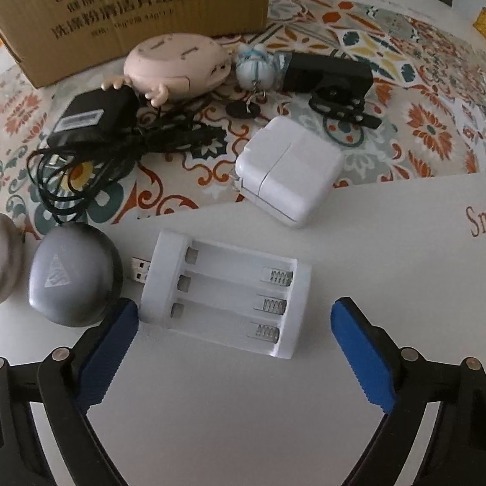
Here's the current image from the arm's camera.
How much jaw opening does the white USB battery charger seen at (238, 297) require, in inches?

About 1.8 in.

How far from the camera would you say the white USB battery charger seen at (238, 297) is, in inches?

About 4.6 in.

